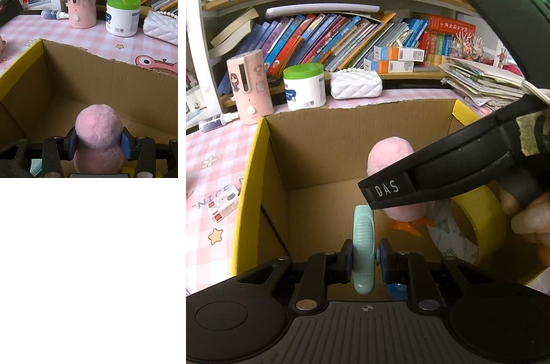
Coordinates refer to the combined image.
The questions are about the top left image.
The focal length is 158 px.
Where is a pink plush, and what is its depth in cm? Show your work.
Location: (99, 128)
Endpoints: (77, 139), (120, 139)
Apparent span = 120 - 77 = 43 px
Real span ≈ 3.3 cm
Depth = focal length × real span / apparent span = 158 × 3.3 / 43 = 12.1 cm
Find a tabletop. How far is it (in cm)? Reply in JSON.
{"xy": [24, 25], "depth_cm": 49.7}
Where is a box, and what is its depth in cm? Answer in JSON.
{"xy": [24, 54], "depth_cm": 18.3}
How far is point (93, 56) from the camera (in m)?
0.187
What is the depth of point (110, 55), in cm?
36.9
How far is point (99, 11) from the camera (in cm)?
48.9
